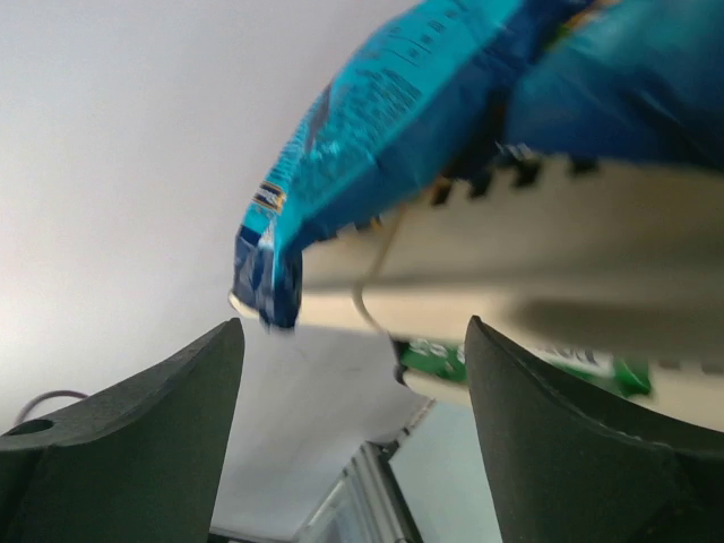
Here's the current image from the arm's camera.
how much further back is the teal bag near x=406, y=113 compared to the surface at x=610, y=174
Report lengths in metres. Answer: ~0.03 metres
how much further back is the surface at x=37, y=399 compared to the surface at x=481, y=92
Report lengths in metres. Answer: ~0.54 metres
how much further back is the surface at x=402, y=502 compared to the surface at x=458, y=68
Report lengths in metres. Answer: ~0.60 metres
